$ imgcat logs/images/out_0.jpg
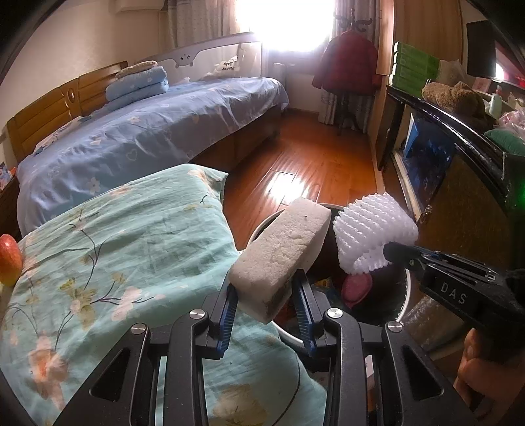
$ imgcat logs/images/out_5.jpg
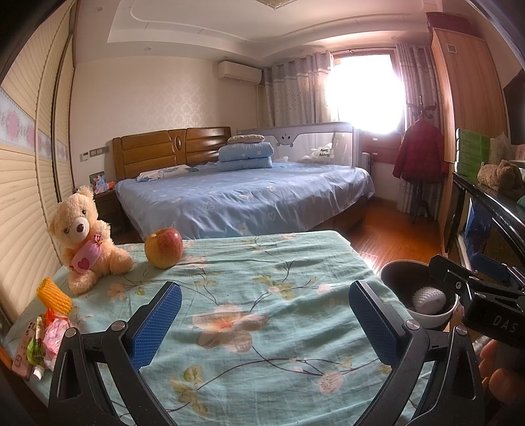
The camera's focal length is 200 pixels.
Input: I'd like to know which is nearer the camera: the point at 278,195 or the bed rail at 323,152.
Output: point at 278,195
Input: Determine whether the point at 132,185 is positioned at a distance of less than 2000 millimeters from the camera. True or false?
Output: true
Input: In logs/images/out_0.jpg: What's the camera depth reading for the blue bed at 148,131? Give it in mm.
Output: 494
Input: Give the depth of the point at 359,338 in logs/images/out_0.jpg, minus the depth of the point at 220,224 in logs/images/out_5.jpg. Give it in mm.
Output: -560
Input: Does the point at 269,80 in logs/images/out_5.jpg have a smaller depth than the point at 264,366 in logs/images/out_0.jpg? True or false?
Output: false
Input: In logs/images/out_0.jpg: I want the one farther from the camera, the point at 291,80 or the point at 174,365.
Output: point at 291,80
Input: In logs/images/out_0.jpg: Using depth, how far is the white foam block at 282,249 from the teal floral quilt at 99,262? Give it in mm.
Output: 224
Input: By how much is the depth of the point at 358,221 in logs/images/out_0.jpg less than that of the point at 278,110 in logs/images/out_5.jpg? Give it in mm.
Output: 2762
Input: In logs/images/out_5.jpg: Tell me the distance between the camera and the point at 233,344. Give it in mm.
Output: 229
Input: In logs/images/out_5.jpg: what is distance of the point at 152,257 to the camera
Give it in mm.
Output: 377
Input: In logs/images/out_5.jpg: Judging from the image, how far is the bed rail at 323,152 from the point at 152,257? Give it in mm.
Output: 1994
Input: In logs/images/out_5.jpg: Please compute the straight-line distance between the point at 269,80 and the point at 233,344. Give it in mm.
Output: 3682
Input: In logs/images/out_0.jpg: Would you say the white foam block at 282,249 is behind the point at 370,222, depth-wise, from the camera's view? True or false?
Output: false
